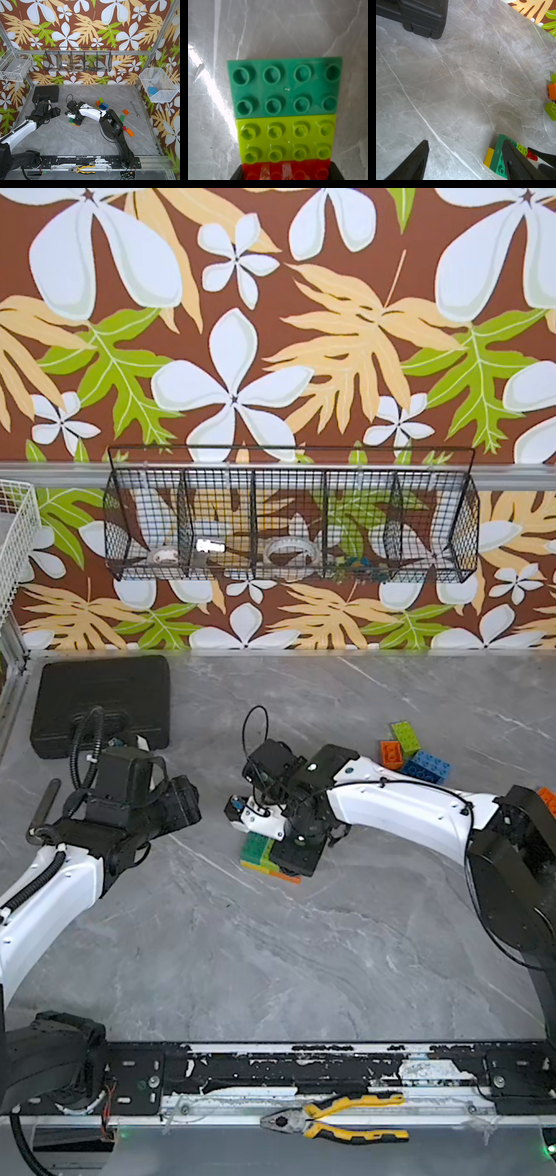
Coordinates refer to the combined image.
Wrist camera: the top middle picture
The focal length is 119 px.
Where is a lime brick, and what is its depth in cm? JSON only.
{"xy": [285, 139], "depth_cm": 7.3}
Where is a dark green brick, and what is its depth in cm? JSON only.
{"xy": [284, 87], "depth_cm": 6.4}
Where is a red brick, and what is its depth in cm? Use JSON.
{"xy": [285, 179], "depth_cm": 8.2}
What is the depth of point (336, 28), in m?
0.095
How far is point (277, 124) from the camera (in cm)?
6.9
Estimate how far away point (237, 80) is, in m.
0.061
